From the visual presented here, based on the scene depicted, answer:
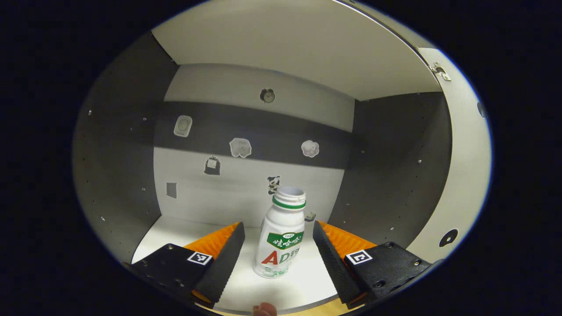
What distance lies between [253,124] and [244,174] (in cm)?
11.9

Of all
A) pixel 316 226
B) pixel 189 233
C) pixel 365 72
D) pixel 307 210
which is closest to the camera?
pixel 316 226

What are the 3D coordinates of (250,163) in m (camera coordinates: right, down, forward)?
(-0.060, 0.009, 0.284)

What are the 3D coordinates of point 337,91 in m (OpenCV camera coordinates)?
(0.153, -0.203, 0.304)

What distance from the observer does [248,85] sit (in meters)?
0.248

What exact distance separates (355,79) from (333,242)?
0.331m

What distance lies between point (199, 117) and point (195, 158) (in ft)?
0.314

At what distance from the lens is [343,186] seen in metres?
0.348

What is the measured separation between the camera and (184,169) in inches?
9.77

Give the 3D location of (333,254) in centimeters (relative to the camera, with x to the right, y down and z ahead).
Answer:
(4.1, 8.1, 7.6)

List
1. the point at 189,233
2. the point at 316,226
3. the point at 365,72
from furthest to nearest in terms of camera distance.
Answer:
1. the point at 189,233
2. the point at 365,72
3. the point at 316,226

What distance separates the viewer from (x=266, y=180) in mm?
301

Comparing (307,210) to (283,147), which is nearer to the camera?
(283,147)

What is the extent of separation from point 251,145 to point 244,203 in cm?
15.0

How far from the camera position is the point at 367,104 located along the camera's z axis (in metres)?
0.283

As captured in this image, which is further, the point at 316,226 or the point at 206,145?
the point at 206,145

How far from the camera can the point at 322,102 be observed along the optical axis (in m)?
0.299

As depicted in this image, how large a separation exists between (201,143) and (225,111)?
8.8cm

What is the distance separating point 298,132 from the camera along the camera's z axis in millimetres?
298

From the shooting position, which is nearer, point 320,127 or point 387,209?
point 387,209

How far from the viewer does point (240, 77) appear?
0.239 m

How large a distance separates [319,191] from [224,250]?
0.993ft

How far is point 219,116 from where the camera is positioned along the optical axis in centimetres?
24.8
